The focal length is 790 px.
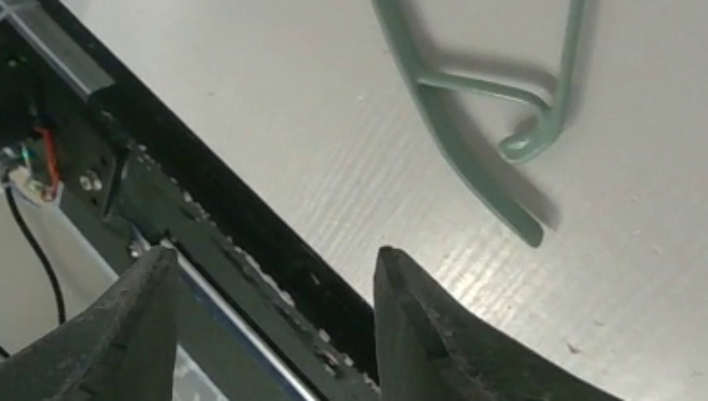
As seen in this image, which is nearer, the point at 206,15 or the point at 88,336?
the point at 88,336

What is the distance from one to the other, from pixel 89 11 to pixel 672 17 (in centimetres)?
31.8

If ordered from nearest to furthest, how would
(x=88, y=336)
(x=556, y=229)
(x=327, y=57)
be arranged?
1. (x=88, y=336)
2. (x=556, y=229)
3. (x=327, y=57)

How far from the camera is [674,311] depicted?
11.59 inches

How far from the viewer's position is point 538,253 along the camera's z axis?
0.32 meters

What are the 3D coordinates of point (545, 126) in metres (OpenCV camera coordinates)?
(0.068, -0.027, 0.289)

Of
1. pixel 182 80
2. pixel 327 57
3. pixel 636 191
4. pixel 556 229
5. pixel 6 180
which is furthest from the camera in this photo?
pixel 6 180

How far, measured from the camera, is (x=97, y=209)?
1.664 ft

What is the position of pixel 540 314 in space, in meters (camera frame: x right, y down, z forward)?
(0.076, 0.047, 0.332)

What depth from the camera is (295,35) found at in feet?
1.15

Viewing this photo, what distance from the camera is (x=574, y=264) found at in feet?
1.02

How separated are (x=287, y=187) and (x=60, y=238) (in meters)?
0.26

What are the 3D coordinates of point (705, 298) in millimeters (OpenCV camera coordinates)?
(122, 34, 285)

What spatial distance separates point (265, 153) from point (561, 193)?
155mm

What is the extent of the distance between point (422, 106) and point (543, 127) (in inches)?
1.95

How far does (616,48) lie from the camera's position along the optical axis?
26.6cm

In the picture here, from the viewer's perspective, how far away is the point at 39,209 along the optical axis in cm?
57.3

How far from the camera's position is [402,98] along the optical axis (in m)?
0.33

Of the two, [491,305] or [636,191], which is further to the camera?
[491,305]

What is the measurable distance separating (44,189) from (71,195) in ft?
0.08

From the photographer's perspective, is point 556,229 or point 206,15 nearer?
point 556,229

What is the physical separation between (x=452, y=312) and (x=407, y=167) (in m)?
0.23

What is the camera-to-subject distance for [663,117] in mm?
266
